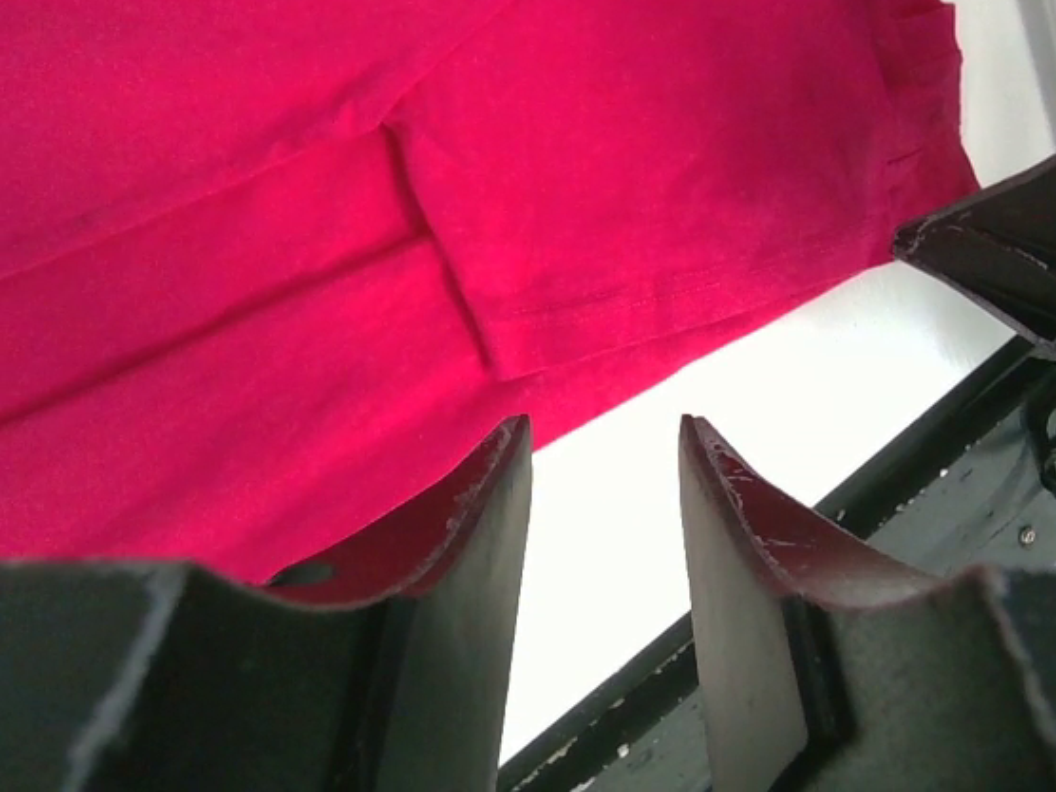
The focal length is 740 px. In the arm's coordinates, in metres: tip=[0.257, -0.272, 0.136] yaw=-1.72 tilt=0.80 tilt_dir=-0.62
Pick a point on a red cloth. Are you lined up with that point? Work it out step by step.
Red cloth: pixel (384, 169)
Spot straight below the gripper: (462, 332)
Error right in the image ≈ -0.023 m
Error up in the image ≈ 0.054 m
Image right, in the arm's axes = (cos(yaw), sin(yaw)) = (cos(-1.72), sin(-1.72)) = (-0.149, -0.989)
Image up, in the arm's axes = (-sin(yaw), cos(yaw)) = (0.989, -0.149)
Move = error right · image right + error up · image up = -0.023 · (-0.149, -0.989) + 0.054 · (0.989, -0.149) = (0.057, 0.015) m
Goal = tip + move = (0.257, -0.272) + (0.057, 0.015) = (0.314, -0.257) m
Length of the move = √(0.057² + 0.015²) = 0.059 m
Lined up (within 0.02 m)? 0.059 ≥ 0.02, so no
